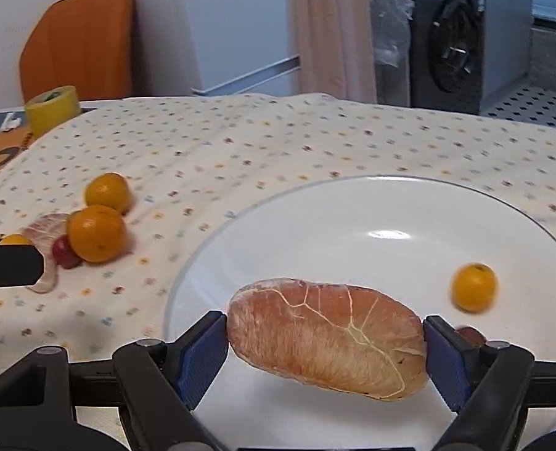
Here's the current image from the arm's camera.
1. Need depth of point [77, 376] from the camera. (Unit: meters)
Roughly 0.086 m.
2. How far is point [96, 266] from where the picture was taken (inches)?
Its depth is about 12.6 in.
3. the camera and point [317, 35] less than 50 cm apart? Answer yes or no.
No.
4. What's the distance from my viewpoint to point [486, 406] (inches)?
Somewhere near 2.6 in.
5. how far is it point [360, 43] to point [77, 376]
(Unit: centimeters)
roughly 130.7 cm
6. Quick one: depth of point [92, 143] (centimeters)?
About 51.0 cm.
